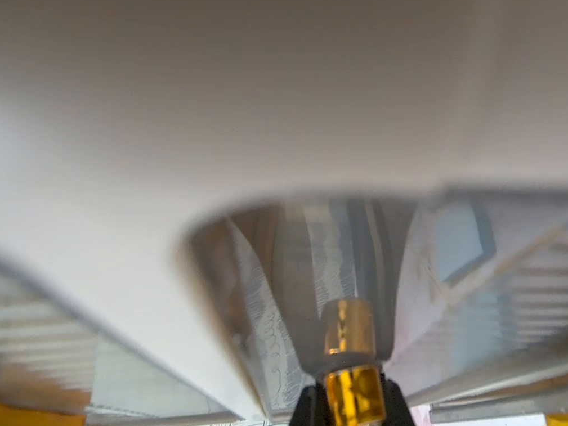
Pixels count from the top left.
**From where this photo was taken, how far away is the spot at (339, 411)?
[A] 8.8 centimetres [B] 16.0 centimetres [C] 29.0 centimetres [D] 4.8 centimetres**
A

**Tell me the distance from the viewpoint to the spot at (323, 399).
[A] 21.0 centimetres [B] 14.1 centimetres [C] 6.3 centimetres [D] 9.4 centimetres**
D

**Is the gap between the camera and the spot at (400, 398) smaller than 20 centimetres?
[A] No [B] Yes**
B

**How far away from the viewer does the spot at (208, 389) sit?
[A] 19.3 centimetres [B] 11.0 centimetres**
B

